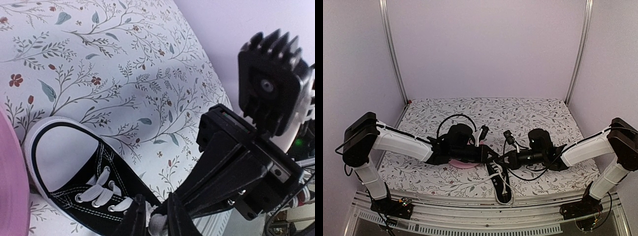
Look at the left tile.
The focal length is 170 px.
Distance of the surface at <121, 153> from camera < 0.4m?
[A] No
[B] Yes
B
How far does the surface at <14, 139> sit from the surface at <211, 116>?
[A] 0.02m
[B] 0.16m
[C] 0.08m
[D] 0.04m
B
Estimate, in the real 3D scene, the distance from the surface at <99, 80> to the surface at <180, 125>.
[A] 0.26m
[B] 0.17m
B
Depth check: which is nearer the camera, the surface at <211, 116> or the surface at <99, 80>?
[A] the surface at <99, 80>
[B] the surface at <211, 116>
B
Not the pixel distance, the real one: how far is the surface at <139, 184> from the surface at <121, 153>?
[A] 0.03m
[B] 0.01m
[C] 0.05m
C
